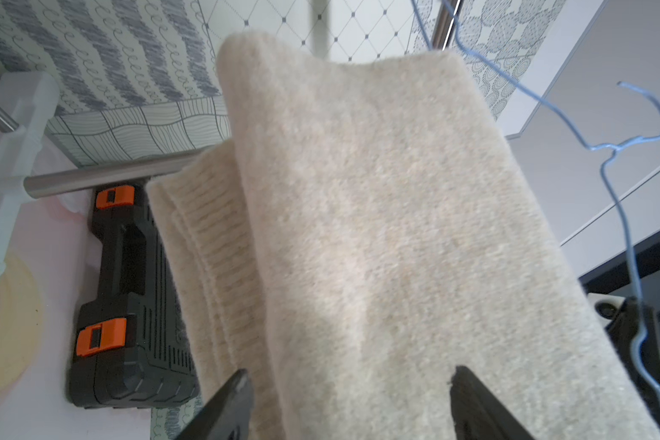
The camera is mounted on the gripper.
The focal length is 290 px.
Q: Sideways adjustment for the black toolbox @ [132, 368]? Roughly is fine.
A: left 30cm
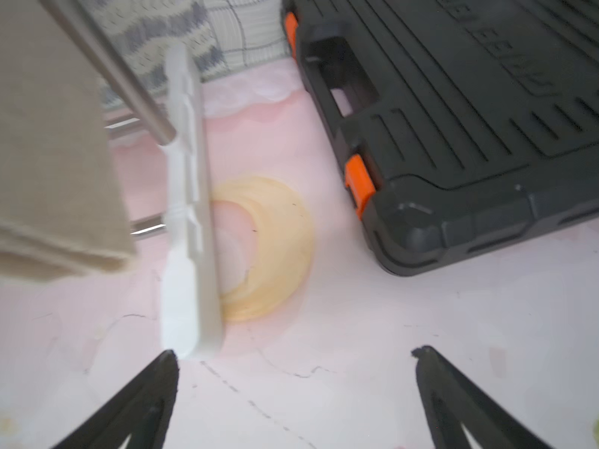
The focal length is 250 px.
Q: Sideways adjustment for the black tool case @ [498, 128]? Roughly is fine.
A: right 16cm
